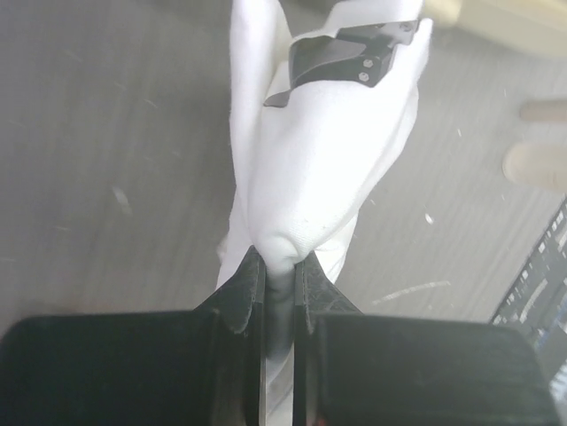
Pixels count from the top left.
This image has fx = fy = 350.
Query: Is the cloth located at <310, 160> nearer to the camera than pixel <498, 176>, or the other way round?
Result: The cloth located at <310, 160>.
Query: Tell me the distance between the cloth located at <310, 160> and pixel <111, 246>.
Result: Approximately 25.2 centimeters.
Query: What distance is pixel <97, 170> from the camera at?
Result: Approximately 28.0 centimeters.
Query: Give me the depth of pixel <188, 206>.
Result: Approximately 29.5 centimeters.
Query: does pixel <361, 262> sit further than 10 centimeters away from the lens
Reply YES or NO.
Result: YES.
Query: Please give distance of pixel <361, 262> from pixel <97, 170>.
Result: Approximately 24.1 centimeters.
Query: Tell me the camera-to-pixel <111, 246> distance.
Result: Approximately 29.8 centimeters.
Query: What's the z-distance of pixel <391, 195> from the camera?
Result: Approximately 30.9 centimeters.
